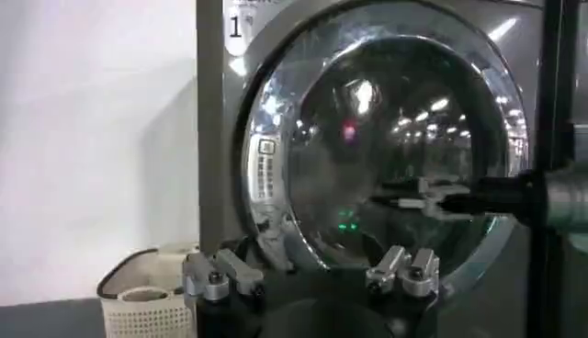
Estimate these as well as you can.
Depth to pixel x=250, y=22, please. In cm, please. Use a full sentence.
From the viewpoint of this photo, pixel x=250, y=22 is 46.3cm away.

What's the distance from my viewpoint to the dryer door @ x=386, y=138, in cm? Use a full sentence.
Along the camera's viewing axis, the dryer door @ x=386, y=138 is 54.2cm out.

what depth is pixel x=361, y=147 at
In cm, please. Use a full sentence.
Relative to the camera, pixel x=361, y=147 sits at a depth of 53.8cm.

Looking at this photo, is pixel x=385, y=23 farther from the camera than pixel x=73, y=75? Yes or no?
no

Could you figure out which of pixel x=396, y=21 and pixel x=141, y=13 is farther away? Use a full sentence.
Of pixel x=396, y=21 and pixel x=141, y=13, the one farther from the camera is pixel x=141, y=13.

